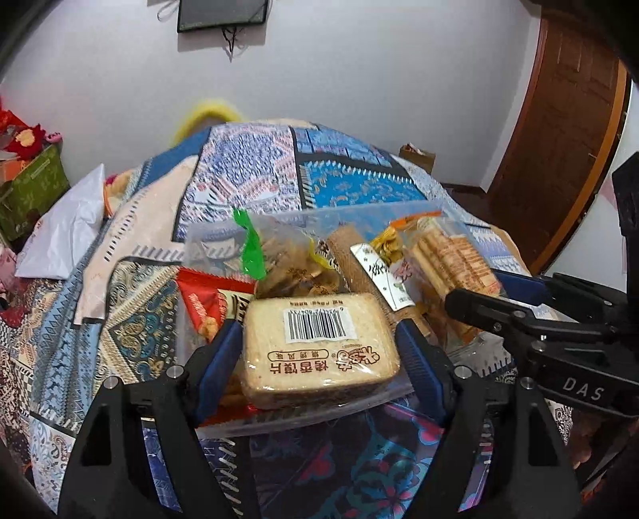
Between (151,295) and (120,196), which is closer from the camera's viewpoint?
(151,295)

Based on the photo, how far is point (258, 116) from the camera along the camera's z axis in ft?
3.47

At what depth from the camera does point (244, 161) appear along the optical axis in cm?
36.0

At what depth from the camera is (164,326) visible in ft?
0.65

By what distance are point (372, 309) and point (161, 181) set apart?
38.7cm

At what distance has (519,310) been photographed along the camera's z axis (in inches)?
3.43

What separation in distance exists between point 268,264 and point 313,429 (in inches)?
4.95

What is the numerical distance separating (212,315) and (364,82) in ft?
4.41

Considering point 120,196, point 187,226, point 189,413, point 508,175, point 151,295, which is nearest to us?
point 189,413

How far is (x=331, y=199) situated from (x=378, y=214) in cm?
11.4

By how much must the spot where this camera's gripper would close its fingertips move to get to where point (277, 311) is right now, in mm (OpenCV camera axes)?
(-21, -8, -11)

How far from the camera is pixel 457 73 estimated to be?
101.9cm

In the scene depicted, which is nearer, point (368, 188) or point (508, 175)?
point (368, 188)

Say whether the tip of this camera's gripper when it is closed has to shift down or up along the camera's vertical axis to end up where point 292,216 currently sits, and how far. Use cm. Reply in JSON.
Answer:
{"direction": "up", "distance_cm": 6.9}

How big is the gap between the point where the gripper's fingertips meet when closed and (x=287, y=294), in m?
0.03

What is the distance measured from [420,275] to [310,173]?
0.851 feet

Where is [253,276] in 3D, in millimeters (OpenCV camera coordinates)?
(-37, 10, 134)

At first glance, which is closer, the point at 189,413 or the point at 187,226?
the point at 189,413

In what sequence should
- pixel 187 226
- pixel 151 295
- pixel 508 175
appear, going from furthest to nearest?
pixel 508 175, pixel 187 226, pixel 151 295

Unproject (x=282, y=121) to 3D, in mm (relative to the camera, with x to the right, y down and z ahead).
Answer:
(-87, -322, 510)

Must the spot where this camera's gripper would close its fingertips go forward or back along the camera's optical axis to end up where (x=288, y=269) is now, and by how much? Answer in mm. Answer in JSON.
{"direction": "forward", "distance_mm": 20}

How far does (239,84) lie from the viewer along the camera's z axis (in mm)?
907

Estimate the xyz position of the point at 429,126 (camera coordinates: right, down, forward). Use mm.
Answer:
(704, -844, 1299)

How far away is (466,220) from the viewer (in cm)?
36.4

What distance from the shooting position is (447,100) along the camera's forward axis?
1162mm

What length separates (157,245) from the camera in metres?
0.25

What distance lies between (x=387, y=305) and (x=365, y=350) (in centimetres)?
4.6
